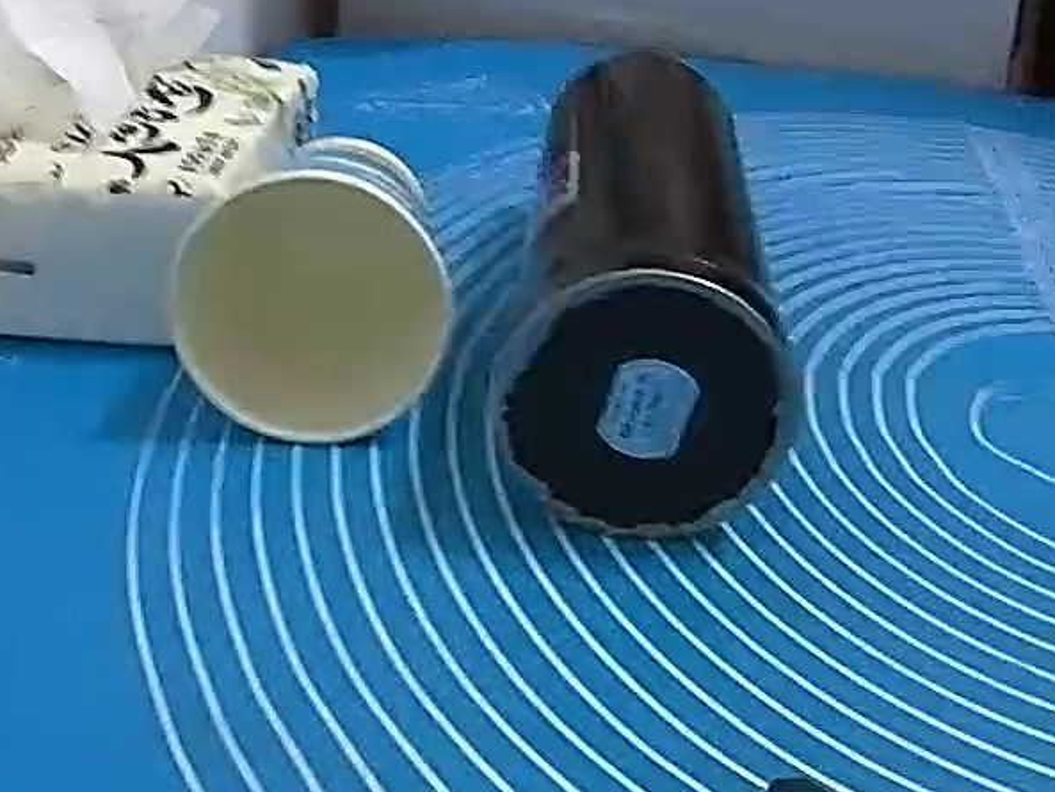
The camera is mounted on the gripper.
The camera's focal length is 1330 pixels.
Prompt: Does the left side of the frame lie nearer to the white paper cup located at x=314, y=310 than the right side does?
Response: yes

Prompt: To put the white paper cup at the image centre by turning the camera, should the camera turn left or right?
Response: left

